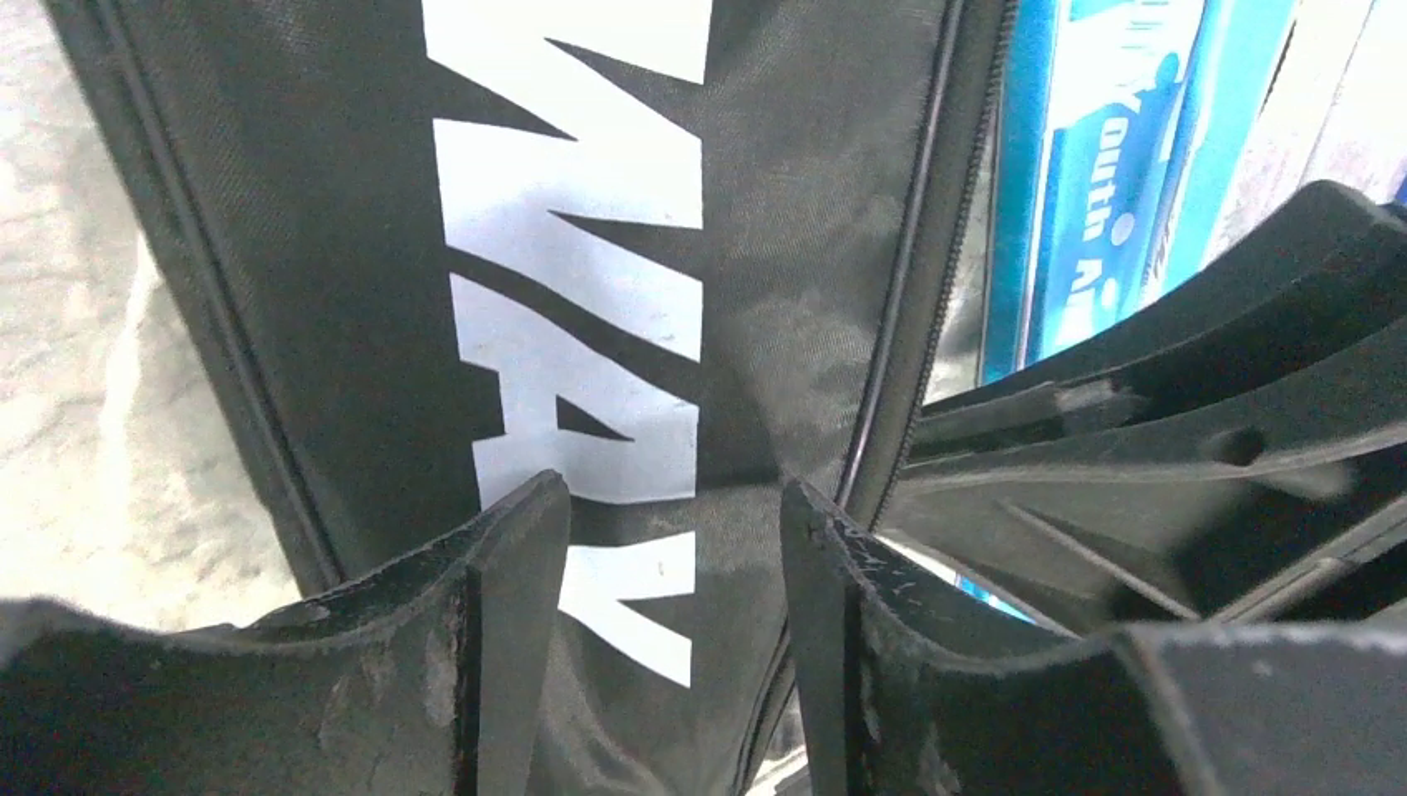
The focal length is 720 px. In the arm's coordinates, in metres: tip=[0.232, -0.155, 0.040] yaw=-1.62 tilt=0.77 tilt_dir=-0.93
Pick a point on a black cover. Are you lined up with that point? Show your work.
Black cover: pixel (740, 148)
Where the gripper would land if it went straight down: (668, 483)
Offset right in the image ≈ 0.016 m
Offset up in the image ≈ 0.066 m
Image right, in the arm's axes = (cos(yaw), sin(yaw)) = (cos(-1.62), sin(-1.62)) = (-0.049, -0.999)
Image up, in the arm's axes = (-sin(yaw), cos(yaw)) = (0.999, -0.049)
Move = offset right × image right + offset up × image up = 0.016 × (-0.049, -0.999) + 0.066 × (0.999, -0.049) = (0.065, -0.019) m
Target = tip + move = (0.232, -0.155) + (0.065, -0.019) = (0.297, -0.174) m
Length of the move = √(0.065² + (-0.019)²) = 0.068 m
Lined up (within 0.02 m)? 0.068 ≥ 0.02, so no
